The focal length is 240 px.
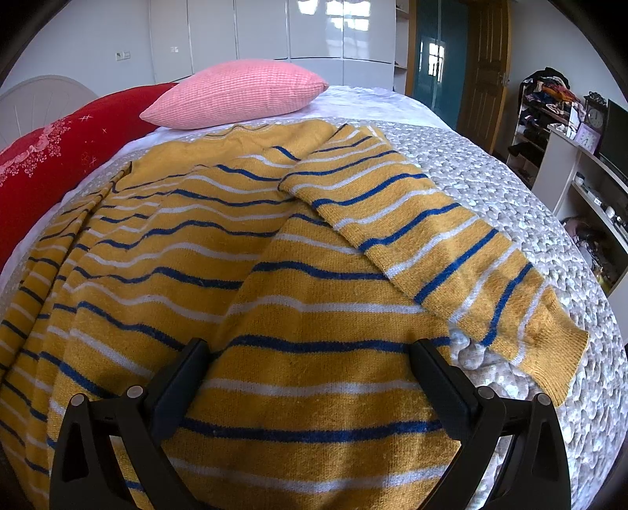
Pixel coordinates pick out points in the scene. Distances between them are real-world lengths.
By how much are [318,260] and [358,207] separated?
0.05 m

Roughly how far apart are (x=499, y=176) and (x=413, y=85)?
282.8 centimetres

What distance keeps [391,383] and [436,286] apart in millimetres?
58

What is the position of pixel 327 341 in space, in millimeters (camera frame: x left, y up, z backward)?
(-8, -31, -103)

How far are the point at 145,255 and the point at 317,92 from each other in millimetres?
423

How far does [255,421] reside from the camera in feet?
0.26

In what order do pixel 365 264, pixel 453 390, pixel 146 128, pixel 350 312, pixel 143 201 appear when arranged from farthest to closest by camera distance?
pixel 146 128
pixel 143 201
pixel 365 264
pixel 350 312
pixel 453 390

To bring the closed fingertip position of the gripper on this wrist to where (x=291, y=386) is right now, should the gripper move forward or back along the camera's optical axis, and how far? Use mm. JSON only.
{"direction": "back", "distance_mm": 40}

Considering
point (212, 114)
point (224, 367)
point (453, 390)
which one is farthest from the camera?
point (212, 114)

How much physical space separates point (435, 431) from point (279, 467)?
6.3cm

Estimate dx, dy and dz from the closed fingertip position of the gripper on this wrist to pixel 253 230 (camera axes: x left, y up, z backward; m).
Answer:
(0.038, 0.063, -0.028)

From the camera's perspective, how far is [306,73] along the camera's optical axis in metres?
0.35

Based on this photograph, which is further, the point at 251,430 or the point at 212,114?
the point at 212,114

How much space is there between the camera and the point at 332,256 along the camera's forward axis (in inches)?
5.36

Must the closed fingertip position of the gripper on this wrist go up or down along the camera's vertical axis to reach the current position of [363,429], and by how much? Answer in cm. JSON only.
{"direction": "down", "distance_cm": 2.5}

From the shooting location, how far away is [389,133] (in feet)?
1.16

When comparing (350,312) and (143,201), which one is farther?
(143,201)

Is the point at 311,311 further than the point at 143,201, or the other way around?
the point at 143,201

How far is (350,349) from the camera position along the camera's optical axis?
0.10 metres

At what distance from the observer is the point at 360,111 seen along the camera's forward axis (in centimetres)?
50.6

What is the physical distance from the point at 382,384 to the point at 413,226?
0.326 ft

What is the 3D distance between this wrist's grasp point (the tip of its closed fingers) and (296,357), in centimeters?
3.2

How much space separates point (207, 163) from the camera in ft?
0.79

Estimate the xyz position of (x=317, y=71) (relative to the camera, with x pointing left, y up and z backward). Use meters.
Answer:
(-0.061, 1.572, -1.423)

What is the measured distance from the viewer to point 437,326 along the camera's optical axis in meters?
0.11

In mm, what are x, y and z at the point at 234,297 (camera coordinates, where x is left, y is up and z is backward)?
(39, -14, -121)

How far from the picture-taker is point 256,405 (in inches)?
3.29
